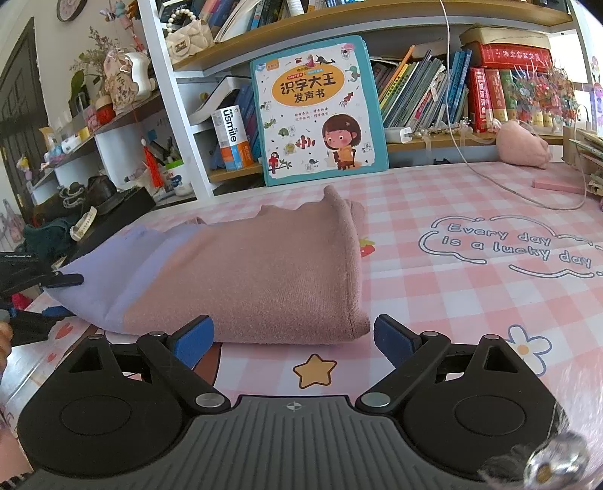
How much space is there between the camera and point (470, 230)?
0.24 metres

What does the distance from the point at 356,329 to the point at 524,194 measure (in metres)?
0.31

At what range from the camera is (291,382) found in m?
0.15

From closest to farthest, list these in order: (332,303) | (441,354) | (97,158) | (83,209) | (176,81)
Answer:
(441,354) < (332,303) < (176,81) < (83,209) < (97,158)

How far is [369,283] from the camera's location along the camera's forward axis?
0.22 m

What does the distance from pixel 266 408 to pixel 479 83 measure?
0.64 metres

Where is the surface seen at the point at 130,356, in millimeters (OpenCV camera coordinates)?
(-50, 33, 74)

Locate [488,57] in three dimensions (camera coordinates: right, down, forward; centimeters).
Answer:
(41.8, -40.9, 37.8)

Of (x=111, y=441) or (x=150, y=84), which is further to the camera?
(x=150, y=84)

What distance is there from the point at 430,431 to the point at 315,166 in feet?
1.69

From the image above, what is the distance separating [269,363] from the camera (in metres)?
0.17

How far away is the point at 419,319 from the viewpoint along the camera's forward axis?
16.9 cm

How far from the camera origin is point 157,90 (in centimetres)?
59.1

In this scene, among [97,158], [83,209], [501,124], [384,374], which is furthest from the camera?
[97,158]

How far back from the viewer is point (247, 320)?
17.6 cm

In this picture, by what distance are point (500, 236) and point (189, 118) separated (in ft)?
2.11

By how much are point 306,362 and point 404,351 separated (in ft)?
0.28

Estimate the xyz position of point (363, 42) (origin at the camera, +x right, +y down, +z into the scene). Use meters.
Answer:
(0.141, -0.405, 0.427)

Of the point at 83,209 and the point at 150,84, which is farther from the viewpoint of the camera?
the point at 83,209

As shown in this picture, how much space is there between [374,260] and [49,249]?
2.415ft

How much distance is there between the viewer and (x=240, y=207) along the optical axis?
49.5 centimetres

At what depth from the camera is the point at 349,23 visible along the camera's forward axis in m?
0.44

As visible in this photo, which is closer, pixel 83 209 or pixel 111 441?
pixel 111 441
